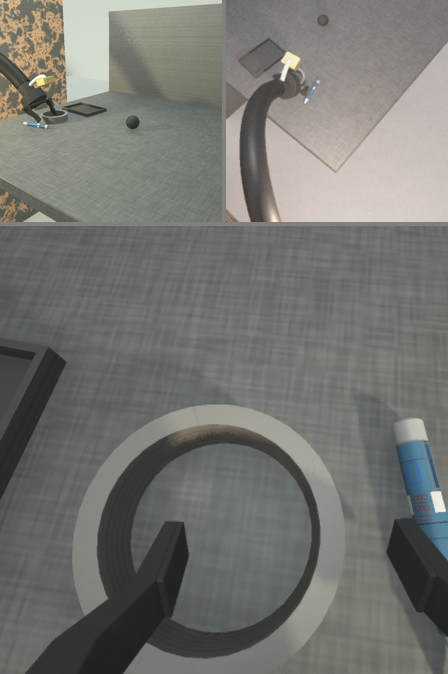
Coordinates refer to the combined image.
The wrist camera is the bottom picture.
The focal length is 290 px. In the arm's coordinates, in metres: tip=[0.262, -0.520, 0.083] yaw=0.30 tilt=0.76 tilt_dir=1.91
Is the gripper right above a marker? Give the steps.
Marker: pixel (429, 512)
Going straight down, the gripper lands at: (287, 536)
Gap right in the image ~ 0.054 m
Gap up in the image ~ 0.008 m
Image right, in the arm's axes = (cos(yaw), sin(yaw)) = (cos(0.30), sin(0.30)) = (0.955, 0.296)
Image up, in the arm's axes = (-sin(yaw), cos(yaw)) = (-0.296, 0.955)
Move = gap right * image right + gap up * image up = 0.054 * (0.955, 0.296) + 0.008 * (-0.296, 0.955) = (0.049, 0.024) m
Target = tip + move = (0.262, -0.520) + (0.049, 0.024) = (0.311, -0.496) m
Distance to move = sqrt(0.049**2 + 0.024**2) = 0.055 m
Lined up (within 0.02 m)? 0.055 >= 0.02, so no
